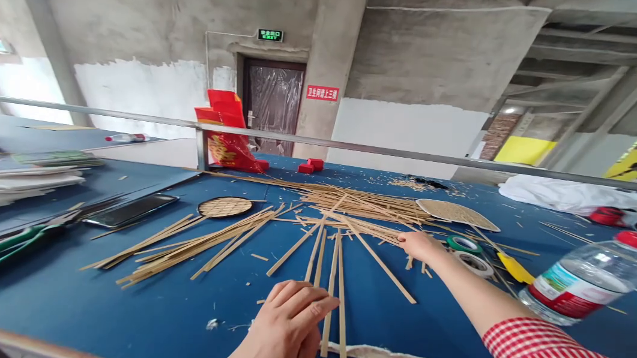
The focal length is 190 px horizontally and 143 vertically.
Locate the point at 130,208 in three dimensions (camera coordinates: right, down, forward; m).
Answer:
(-0.489, 0.101, 0.481)

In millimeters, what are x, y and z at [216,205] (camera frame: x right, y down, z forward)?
(-297, 101, 544)

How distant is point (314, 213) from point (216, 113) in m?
0.620

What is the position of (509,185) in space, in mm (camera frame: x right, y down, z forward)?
(1183, 52, 1203)

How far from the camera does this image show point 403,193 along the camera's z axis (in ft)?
2.914

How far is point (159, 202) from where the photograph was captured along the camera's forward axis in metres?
0.521

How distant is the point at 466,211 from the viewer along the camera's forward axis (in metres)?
0.756

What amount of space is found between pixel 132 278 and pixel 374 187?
2.802 ft

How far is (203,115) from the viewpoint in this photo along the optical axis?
0.694 meters

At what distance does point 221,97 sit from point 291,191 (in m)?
0.574

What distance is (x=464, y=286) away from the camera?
11.54 inches

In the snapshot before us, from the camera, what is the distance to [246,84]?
2.702 meters

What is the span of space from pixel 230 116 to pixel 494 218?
3.863 ft

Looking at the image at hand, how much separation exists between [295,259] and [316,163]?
0.723 metres

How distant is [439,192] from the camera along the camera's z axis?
3.258 feet

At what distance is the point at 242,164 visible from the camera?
2.706 feet

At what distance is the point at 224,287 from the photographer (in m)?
0.307

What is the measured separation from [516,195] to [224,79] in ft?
11.276
